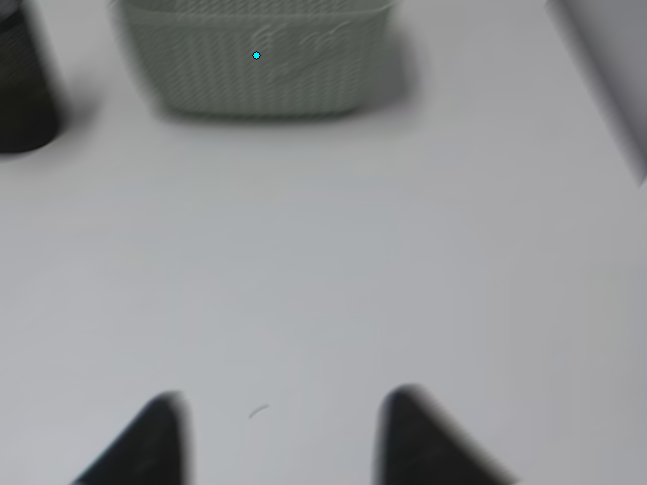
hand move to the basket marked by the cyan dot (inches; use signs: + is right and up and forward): (+0, +1, +16)
